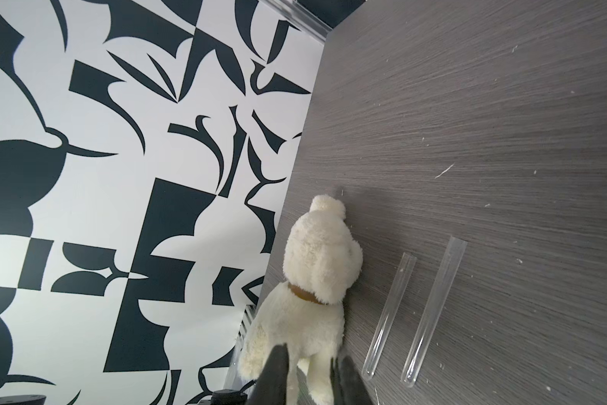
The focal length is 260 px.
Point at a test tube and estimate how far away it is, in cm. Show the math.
Location: (455, 249)
Edges: (404, 384), (459, 239)
Size in the image = sqrt((459 - 404)^2 + (384 - 239)^2) = 155 px
Actual size: about 15.4 cm
Distance from the camera = focal length * actual size / size in the image = 260 * 15.4 / 155 = 25.8 cm
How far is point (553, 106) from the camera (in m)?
0.218
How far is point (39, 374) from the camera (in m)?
0.517
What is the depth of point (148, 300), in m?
0.595
